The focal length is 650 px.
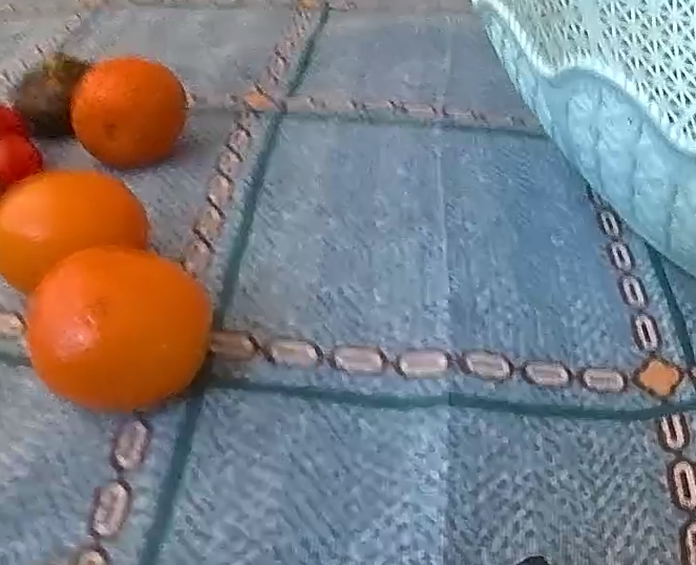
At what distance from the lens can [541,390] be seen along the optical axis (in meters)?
0.150

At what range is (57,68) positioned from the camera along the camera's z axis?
221mm

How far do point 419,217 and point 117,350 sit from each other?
0.104 metres

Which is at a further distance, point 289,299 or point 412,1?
point 412,1

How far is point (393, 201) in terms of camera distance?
201 millimetres

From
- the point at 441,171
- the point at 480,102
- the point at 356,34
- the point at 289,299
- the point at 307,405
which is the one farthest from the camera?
the point at 356,34

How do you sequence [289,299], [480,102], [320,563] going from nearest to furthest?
[320,563] < [289,299] < [480,102]

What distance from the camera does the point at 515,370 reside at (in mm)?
153

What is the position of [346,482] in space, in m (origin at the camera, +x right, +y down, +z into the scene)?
(0.000, 0.041, 0.129)

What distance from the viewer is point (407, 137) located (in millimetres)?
231

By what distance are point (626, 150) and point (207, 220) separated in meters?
0.119

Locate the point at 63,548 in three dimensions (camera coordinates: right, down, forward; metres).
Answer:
(-0.056, 0.053, 0.112)

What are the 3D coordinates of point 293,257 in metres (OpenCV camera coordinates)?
(-0.015, -0.007, 0.180)

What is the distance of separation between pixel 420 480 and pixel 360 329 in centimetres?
4.4

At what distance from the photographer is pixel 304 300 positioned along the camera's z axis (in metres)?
0.168

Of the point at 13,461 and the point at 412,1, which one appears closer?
the point at 13,461

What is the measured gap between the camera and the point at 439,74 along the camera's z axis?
27.3 centimetres

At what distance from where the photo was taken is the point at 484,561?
0.117m

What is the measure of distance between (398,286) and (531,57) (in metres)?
0.070

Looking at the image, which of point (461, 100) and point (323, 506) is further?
point (461, 100)

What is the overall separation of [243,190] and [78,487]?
0.110 metres

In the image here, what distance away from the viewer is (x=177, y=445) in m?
0.132

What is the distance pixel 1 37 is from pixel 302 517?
314mm
